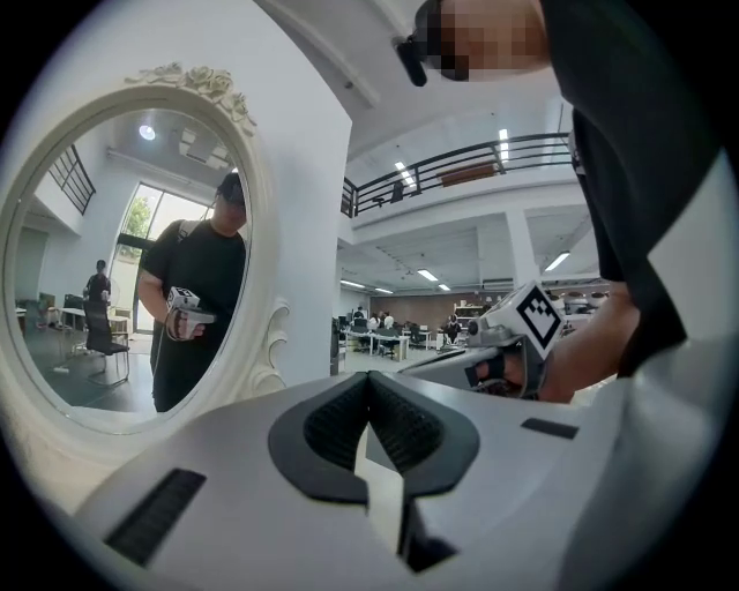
Query: Looking at this photo, what's the depth of the spot at pixel (432, 201)? Use cm. Just the number.
Result: 216
Query: Depth of the spot at pixel (352, 186) from the viewer? Use cm. Just the number.
Result: 319
Query: How much further from the camera does the spot at pixel (445, 292) appear to be than the spot at pixel (455, 197)? Use cm. Just the number.
Result: 314
Query: Which is the far one, the spot at pixel (413, 233) or the spot at pixel (389, 383)?
Result: spot at pixel (413, 233)
Query: How far is the spot at pixel (246, 394) from me, looking through this camera? Use cm. Just the number.
Result: 24
